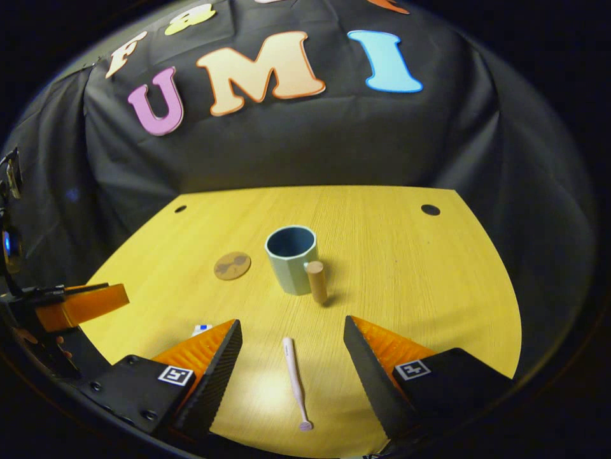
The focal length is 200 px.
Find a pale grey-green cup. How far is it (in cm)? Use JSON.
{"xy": [291, 258], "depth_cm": 25.6}
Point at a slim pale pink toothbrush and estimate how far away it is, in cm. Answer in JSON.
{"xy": [296, 382], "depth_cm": 18.9}
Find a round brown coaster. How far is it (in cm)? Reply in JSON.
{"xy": [232, 265], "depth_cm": 39.6}
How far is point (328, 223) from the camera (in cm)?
45.9
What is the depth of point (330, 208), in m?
0.514
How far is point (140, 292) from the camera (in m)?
0.363
